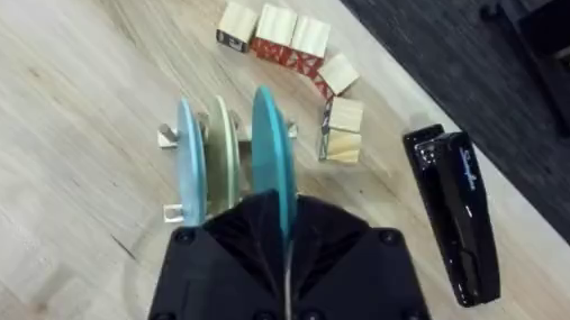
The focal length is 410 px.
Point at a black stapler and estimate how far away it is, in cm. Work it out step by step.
Pixel: (440, 152)
Edges: (431, 126), (491, 299)
Size in pixels = sqrt((491 - 431)**2 + (299 - 126)**2) = 183 px
True size ~ 17.4 cm
Distance from the camera = focal length * true size / size in pixels = 410 * 17.4 / 183 = 39.0 cm
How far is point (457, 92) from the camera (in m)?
1.372
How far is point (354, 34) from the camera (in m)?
0.412
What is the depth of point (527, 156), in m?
1.397
